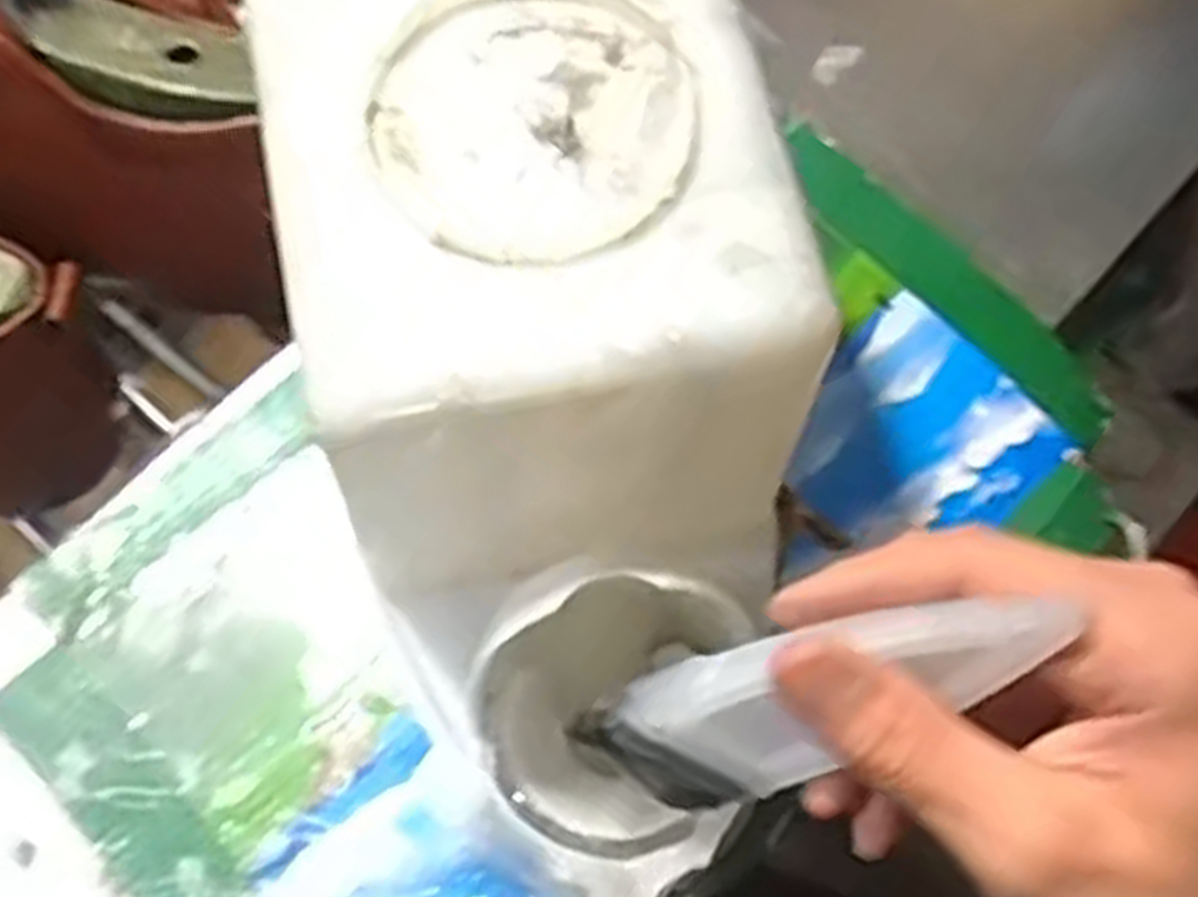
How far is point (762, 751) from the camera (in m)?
0.300
